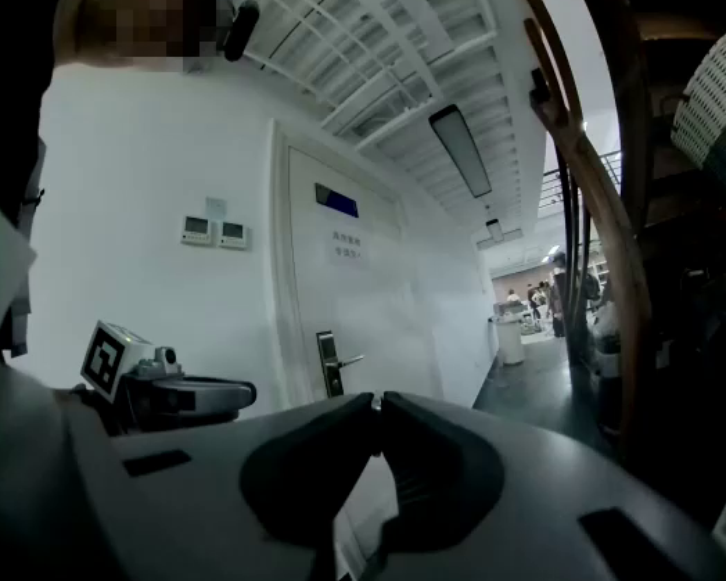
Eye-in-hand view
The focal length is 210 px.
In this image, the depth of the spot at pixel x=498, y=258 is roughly 4.8m.
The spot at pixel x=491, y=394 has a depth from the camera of 2.1m.
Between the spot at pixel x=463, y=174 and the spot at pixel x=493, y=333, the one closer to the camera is the spot at pixel x=463, y=174.
